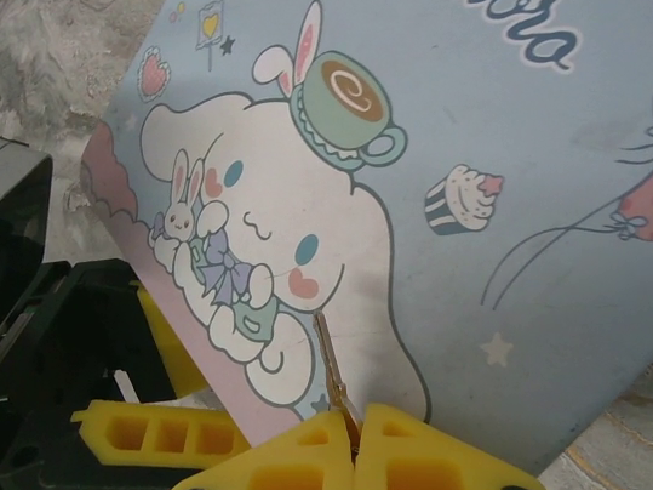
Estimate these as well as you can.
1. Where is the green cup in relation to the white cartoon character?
The green cup is on top of the white character's head.
2. Not the pixel distance, the real one: how far is the spot at pixel x=104, y=69 from the spot at pixel x=424, y=341 (centimeters)?
31.3
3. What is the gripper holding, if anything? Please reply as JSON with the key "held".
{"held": "a thin brass-coloured key"}
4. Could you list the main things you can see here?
Yellow gripper fingers, a key-like metal piece, a cartoon-printed board, a marbled surface
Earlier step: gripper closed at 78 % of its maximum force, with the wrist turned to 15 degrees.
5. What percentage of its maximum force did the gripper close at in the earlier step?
The gripper closed at 78 % of its maximum force.
6. Find the distance between the spot at pixel x=314, y=265 and the thin brass key at pixel x=334, y=371. I need it in centimeters.
2.5
7. Estimate how far from the lens the spot at pixel x=416, y=484 is. I need it in centimeters.
7.1
8. From where this photo was taken, how far away is the thin brass key at pixel x=334, y=371 (centimeters)?
10.2
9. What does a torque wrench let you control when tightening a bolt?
How much torque is applied
